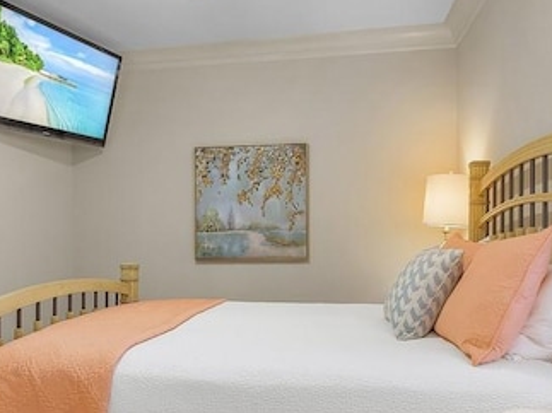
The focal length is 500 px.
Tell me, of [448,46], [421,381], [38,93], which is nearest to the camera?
[421,381]

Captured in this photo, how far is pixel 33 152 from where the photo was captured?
11.5 feet

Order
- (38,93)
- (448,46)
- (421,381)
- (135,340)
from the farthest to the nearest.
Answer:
(448,46) → (38,93) → (135,340) → (421,381)

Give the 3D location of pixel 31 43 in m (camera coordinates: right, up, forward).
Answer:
(-1.45, 0.96, 2.99)

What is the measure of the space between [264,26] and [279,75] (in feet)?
1.34

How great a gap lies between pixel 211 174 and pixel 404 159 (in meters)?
1.43

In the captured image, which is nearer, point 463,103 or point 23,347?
point 23,347

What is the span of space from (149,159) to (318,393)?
294 centimetres

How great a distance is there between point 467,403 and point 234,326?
102 centimetres

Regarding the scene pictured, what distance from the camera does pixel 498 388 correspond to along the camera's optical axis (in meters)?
1.33

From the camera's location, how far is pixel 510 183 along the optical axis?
7.76ft

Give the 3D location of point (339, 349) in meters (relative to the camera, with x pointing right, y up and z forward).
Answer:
(0.21, -0.48, 1.67)

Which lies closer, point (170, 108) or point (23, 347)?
point (23, 347)

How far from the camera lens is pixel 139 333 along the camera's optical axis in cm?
182

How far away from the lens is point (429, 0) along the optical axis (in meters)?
3.22

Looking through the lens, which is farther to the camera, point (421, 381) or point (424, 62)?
point (424, 62)

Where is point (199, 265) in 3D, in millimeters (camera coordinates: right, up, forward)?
(-603, -462, 3859)

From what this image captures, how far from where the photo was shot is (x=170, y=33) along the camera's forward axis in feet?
11.9

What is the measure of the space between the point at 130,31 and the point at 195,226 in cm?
146

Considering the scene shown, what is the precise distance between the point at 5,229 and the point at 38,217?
0.36 metres

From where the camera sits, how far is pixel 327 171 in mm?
3737

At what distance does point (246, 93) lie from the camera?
385cm

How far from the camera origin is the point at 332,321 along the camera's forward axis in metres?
2.23
